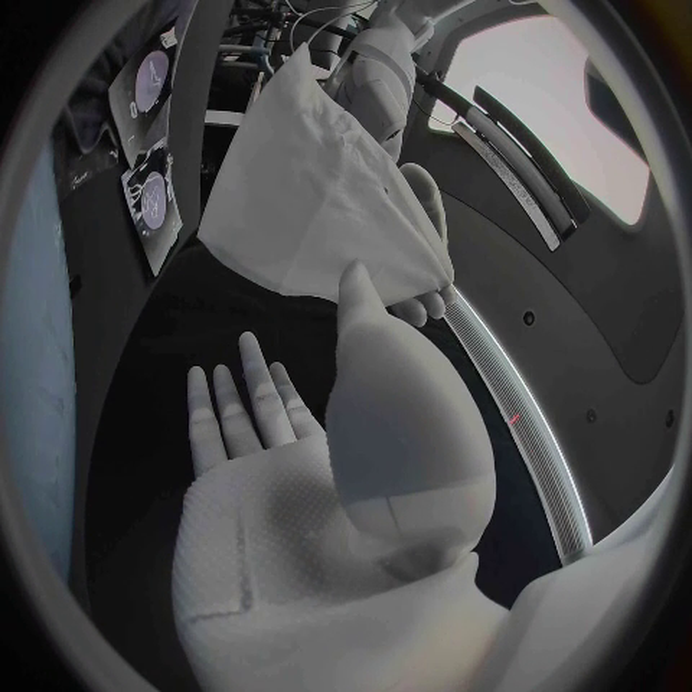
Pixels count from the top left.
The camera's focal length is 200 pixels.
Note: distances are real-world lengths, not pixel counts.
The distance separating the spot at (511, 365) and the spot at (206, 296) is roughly 1.91 m.
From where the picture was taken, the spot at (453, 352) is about 1.36 m away.
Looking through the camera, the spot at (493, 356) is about 1.21 m away.
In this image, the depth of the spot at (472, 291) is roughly 1.39 m.
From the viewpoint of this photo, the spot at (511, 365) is 1.09 m away.
